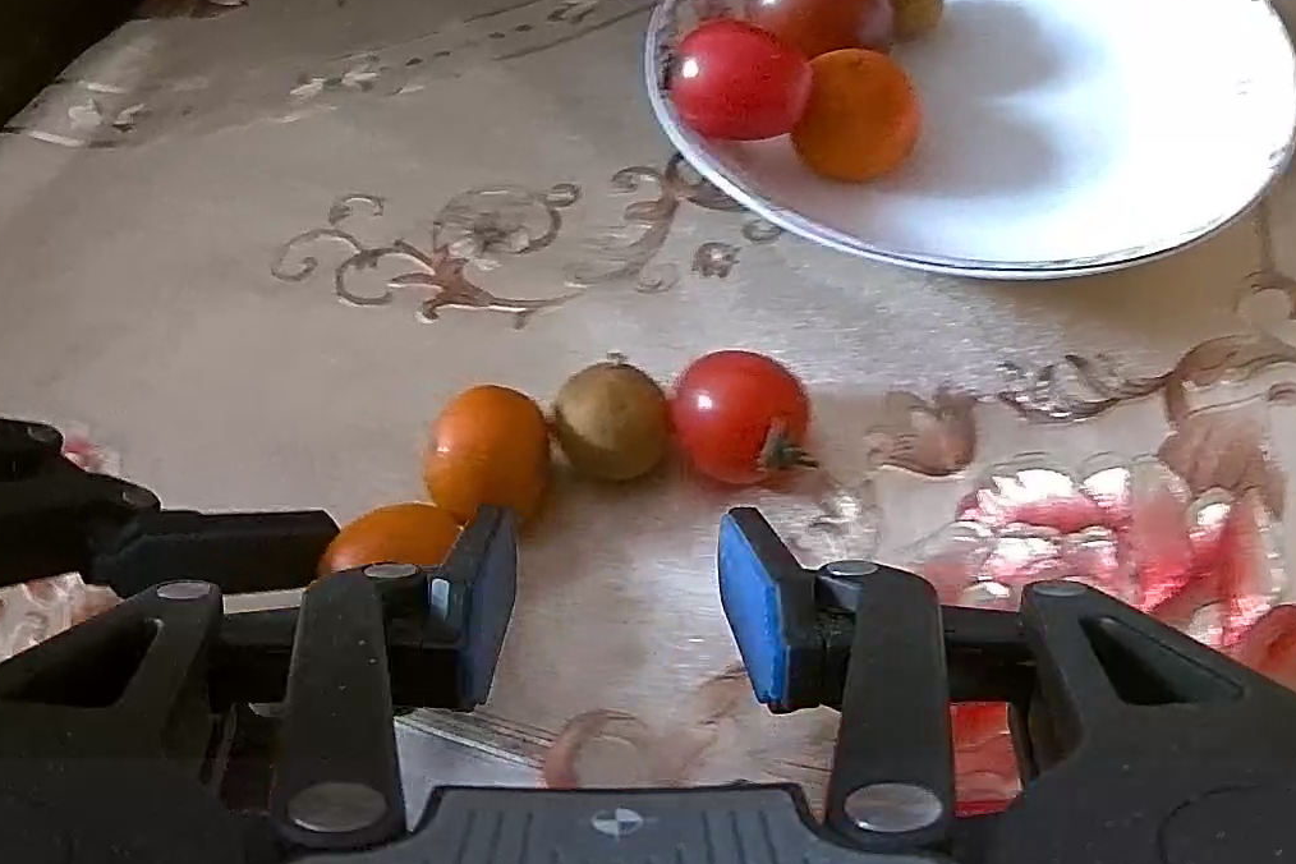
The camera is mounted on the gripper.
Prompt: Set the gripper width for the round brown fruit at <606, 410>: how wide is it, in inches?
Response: About 1in.

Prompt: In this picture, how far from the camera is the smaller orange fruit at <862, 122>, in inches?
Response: 9in from the camera.

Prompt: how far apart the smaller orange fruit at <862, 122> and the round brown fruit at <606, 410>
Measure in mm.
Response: About 96mm.

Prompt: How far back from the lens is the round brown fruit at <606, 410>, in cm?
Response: 20cm or so.

